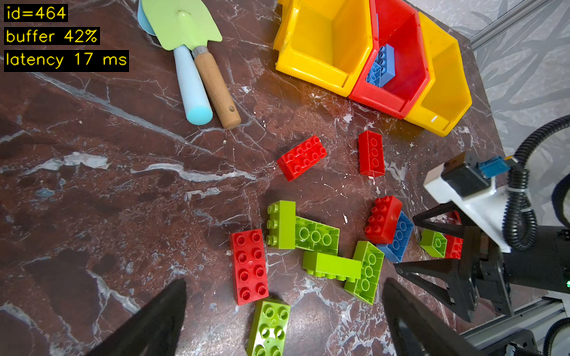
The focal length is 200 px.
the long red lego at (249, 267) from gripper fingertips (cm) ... 12.0
